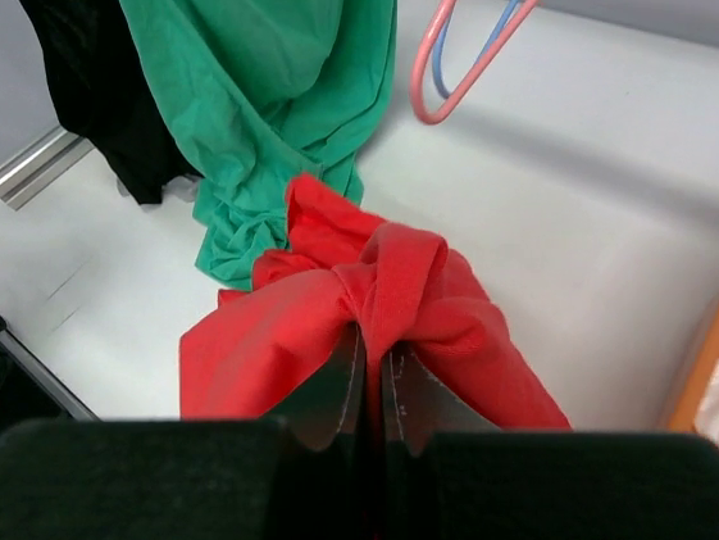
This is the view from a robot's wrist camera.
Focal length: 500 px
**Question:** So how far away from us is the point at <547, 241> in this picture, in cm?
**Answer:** 46.5 cm

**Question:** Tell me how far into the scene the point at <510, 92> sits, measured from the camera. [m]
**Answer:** 0.582 m

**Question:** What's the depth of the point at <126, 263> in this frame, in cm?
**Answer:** 54.5 cm

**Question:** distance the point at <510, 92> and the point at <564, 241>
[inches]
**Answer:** 8.6 in

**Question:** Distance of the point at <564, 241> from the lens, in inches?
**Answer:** 18.2 in

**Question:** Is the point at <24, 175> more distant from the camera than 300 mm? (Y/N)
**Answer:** Y

